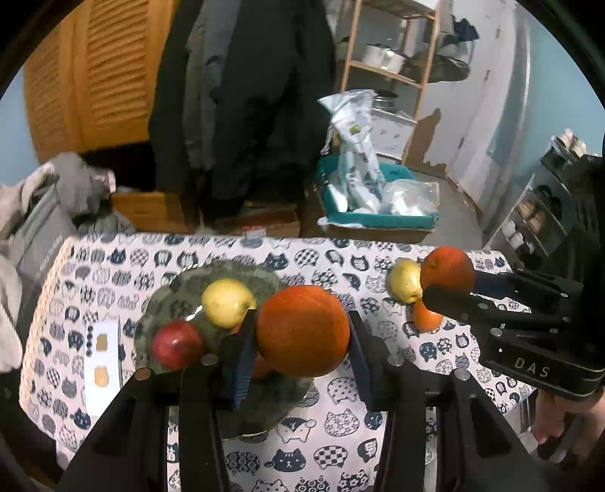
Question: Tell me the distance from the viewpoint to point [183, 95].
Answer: Point [183, 95] appears at a camera distance of 39.6 centimetres.

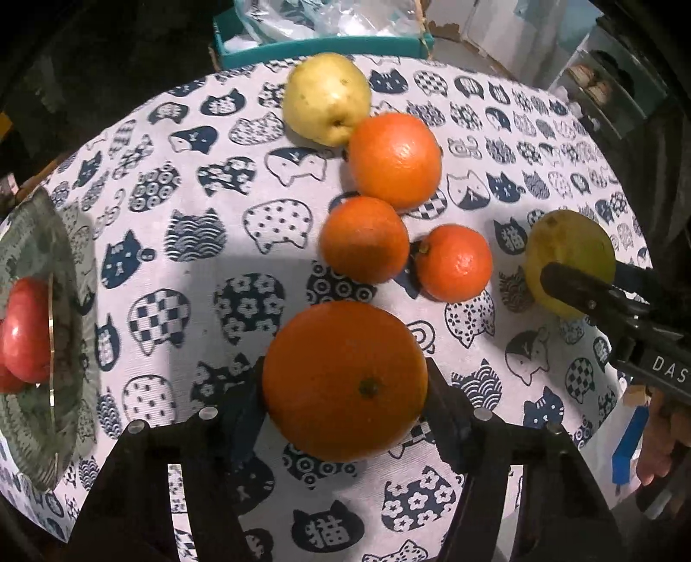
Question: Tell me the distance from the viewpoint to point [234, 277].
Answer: Point [234, 277] appears at a camera distance of 13.7 centimetres.

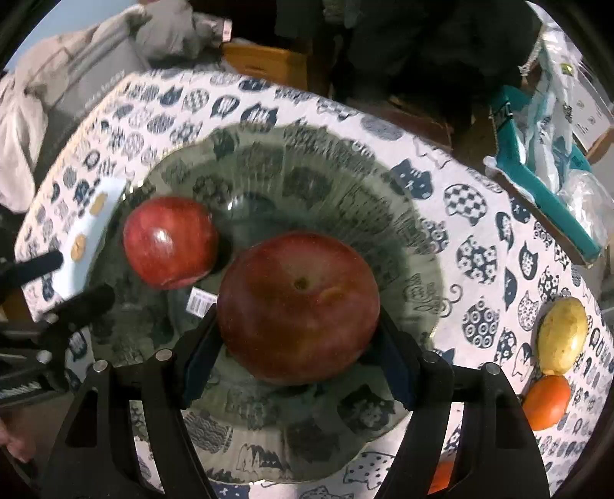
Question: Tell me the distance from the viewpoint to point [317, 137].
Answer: Point [317, 137] appears at a camera distance of 18.1 centimetres.

